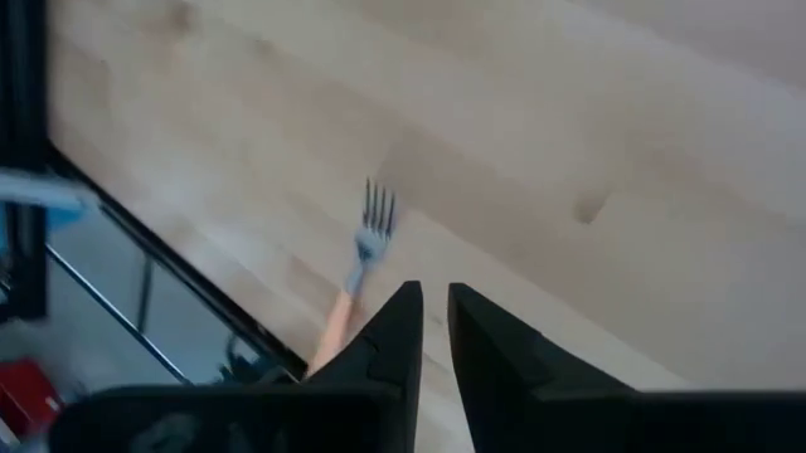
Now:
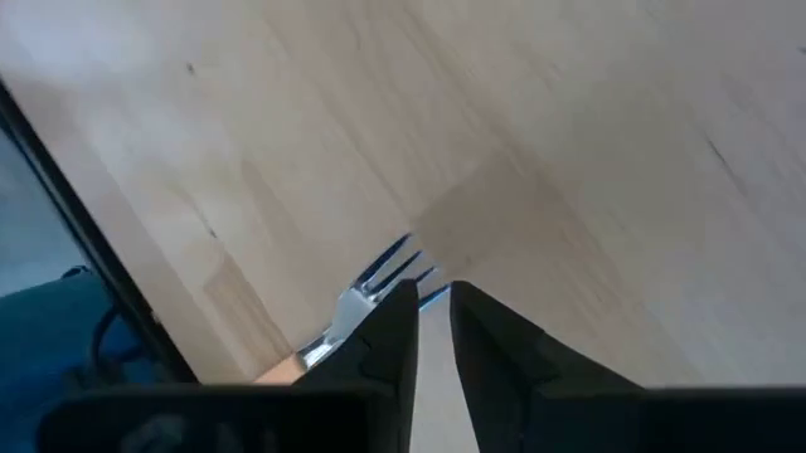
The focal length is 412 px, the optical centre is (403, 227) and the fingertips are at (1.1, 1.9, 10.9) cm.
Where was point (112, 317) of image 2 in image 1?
[235, 339]
